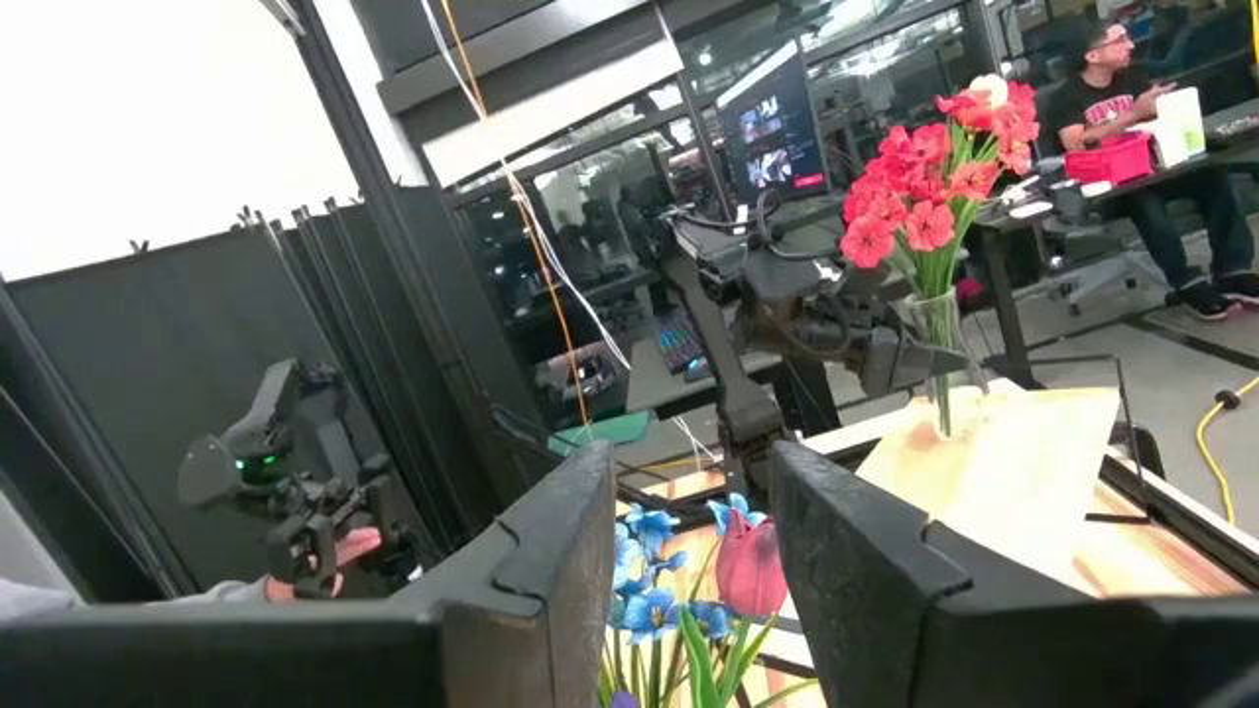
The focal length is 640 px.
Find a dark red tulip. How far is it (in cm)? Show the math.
Location: (750, 561)
Edges: (752, 528), (752, 614)
Size in pixels = 614 - 528 = 86 px
Physical size: about 4.0 cm
Depth = focal length * physical size / size in pixels = 640 * 4.0 / 86 = 29.8 cm
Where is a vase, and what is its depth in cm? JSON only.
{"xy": [933, 313], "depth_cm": 58.3}
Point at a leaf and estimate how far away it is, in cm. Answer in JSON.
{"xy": [697, 651], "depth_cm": 33.6}
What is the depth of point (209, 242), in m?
2.393
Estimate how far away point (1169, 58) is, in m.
2.959
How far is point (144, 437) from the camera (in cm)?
201.4
